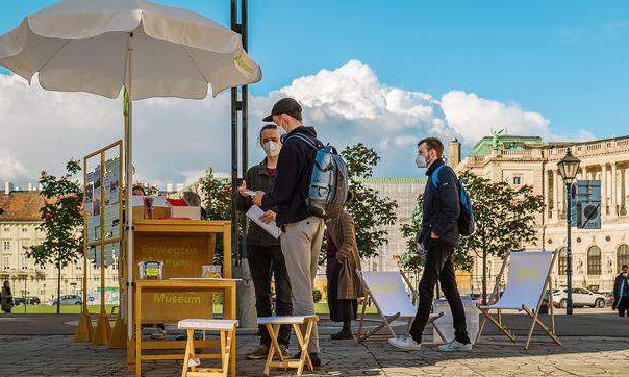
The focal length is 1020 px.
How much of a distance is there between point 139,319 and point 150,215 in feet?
5.53

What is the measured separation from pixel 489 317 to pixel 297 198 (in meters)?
3.72

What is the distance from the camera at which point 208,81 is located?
10.8m

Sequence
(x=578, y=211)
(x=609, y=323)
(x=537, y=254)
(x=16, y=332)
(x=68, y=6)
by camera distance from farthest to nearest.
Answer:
(x=578, y=211)
(x=609, y=323)
(x=16, y=332)
(x=537, y=254)
(x=68, y=6)

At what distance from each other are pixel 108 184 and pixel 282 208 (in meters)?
2.90

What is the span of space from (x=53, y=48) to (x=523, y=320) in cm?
1291

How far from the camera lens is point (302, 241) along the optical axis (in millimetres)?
8029

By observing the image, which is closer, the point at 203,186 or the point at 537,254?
the point at 537,254

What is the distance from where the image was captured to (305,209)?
8.01 metres

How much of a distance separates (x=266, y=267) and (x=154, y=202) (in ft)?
4.20

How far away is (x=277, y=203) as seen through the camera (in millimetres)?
8022

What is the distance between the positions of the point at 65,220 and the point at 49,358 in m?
26.1

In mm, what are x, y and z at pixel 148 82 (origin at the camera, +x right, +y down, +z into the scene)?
(-1815, -1155, 11111)

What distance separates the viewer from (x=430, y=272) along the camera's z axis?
1005 cm

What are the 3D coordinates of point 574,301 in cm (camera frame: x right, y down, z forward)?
(1560, 678, 6104)

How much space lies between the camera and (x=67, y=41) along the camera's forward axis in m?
10.3

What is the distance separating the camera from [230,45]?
8558 mm

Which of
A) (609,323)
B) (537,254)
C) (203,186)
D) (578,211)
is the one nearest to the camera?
(537,254)

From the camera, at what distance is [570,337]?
42.6 ft

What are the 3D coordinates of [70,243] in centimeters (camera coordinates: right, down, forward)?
(-873, 195, 3632)

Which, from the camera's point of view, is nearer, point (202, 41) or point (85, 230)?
point (202, 41)

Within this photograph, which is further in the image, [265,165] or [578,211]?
[578,211]

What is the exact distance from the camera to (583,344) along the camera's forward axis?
1175 cm
